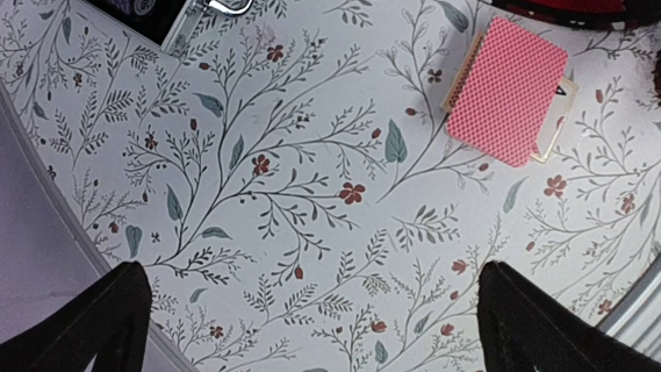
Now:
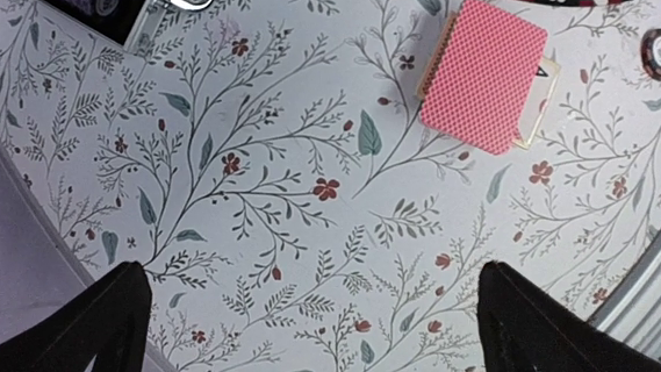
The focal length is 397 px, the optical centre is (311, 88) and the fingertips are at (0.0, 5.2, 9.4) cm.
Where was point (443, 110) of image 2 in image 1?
[468, 123]
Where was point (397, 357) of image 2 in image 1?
[410, 358]
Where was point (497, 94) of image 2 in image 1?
[519, 110]
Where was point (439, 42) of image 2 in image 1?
[466, 58]
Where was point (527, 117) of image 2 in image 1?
[545, 133]
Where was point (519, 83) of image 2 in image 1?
[540, 100]
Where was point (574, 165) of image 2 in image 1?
[586, 180]
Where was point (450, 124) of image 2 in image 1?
[473, 136]
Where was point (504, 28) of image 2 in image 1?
[528, 48]
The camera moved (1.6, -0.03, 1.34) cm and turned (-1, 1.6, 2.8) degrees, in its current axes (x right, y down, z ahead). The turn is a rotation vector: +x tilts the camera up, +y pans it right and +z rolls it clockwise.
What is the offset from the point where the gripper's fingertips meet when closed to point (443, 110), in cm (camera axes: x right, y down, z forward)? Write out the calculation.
Match in image 1: (468, 123)
Lens distortion: too large to triangulate
Estimated depth ≈ 24.1 cm
Right of the camera ≈ 8.3 cm
Down from the camera ≈ 1.4 cm
From the fingertips = (right, down, depth) − fingertips = (8.3, 1.4, 24.1) − (0.0, 5.2, 9.4) = (8.3, -3.8, 14.7) cm
If I closed now, would that point be between the fingertips? no
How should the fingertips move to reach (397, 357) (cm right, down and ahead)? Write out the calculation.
Match in image 1: (410, 358)
Lens distortion: too large to triangulate
Estimated depth ≈ 26.3 cm
Right of the camera ≈ 6.9 cm
Down from the camera ≈ 21.5 cm
From the fingertips = (right, down, depth) − fingertips = (6.9, 21.5, 26.3) − (0.0, 5.2, 9.4) = (6.9, 16.3, 16.9) cm
If I closed now, would that point be between the fingertips? no
